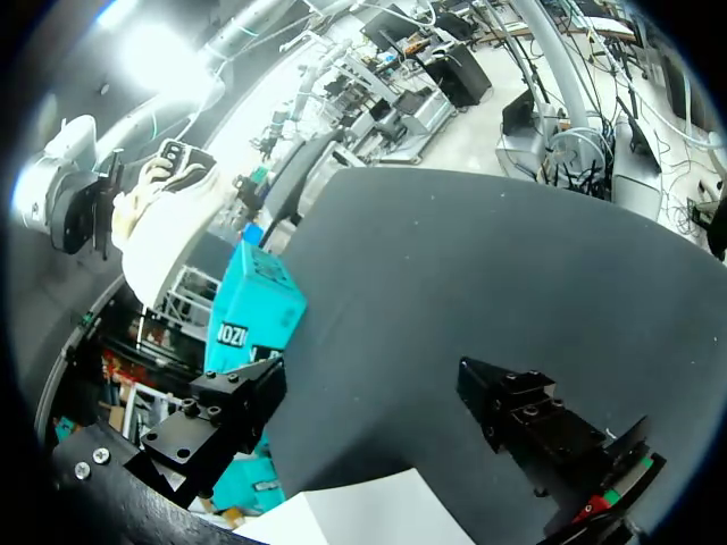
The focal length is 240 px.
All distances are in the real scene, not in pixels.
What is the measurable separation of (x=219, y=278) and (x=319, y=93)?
11.739ft

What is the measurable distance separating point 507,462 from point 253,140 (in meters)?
3.319

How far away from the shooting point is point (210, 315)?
0.687 metres

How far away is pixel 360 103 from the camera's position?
3.195 m

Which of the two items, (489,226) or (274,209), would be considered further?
(274,209)

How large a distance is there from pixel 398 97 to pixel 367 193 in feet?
5.679

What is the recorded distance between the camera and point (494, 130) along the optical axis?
1.324 meters

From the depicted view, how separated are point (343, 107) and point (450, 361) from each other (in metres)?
4.093

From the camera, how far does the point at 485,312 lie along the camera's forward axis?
9.19 inches

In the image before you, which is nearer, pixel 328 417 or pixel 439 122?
pixel 328 417

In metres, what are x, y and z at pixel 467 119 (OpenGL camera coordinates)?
(0.826, 1.362, -1.594)

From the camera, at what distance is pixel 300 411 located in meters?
0.386

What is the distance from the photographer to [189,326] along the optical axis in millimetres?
3136

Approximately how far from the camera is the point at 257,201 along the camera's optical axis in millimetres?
4263

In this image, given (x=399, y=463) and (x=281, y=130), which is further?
(x=281, y=130)

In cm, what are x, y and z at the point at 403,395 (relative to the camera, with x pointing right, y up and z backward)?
(4.0, -13.9, -26.1)

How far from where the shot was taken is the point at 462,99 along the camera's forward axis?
5.286 ft
